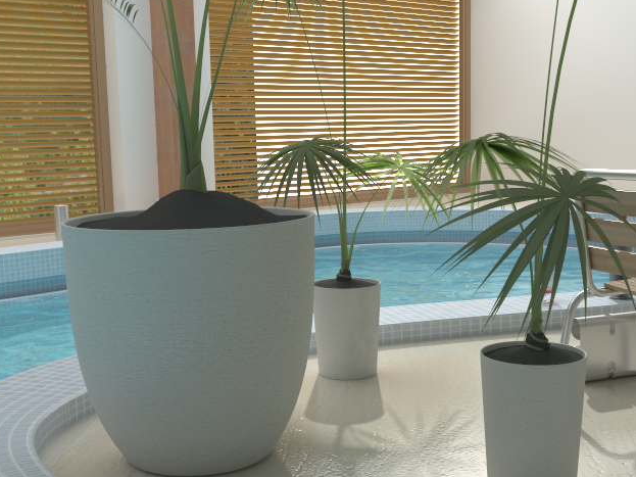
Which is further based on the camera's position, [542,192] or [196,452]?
[196,452]

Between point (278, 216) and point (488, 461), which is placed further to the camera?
point (278, 216)

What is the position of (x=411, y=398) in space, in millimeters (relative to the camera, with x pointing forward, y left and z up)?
(2908, -302, -517)

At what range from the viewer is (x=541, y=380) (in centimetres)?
204

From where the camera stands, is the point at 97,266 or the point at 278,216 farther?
the point at 278,216

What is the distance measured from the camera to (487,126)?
39.2 ft

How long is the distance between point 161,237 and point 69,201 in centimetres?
698

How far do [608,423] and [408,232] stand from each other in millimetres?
6480

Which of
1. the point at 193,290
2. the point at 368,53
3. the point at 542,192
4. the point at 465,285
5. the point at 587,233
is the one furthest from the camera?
the point at 368,53

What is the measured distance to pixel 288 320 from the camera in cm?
222

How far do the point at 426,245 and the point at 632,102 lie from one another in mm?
3372

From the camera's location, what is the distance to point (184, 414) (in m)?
2.15

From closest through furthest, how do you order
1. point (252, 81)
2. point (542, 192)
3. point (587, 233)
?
point (542, 192), point (587, 233), point (252, 81)

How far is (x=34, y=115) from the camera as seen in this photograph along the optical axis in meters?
8.47

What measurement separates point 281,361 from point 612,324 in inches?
55.4

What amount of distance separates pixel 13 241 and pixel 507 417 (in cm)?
643

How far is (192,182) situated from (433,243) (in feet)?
22.2

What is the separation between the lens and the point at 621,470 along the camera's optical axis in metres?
2.27

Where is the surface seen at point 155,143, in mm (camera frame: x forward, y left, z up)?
(8774, 1574, 918)

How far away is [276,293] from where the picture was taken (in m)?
2.18

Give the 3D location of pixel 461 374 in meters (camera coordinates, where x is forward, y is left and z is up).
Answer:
(3.19, -0.51, -0.48)

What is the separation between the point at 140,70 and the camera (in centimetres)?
861

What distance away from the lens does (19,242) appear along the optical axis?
764 cm
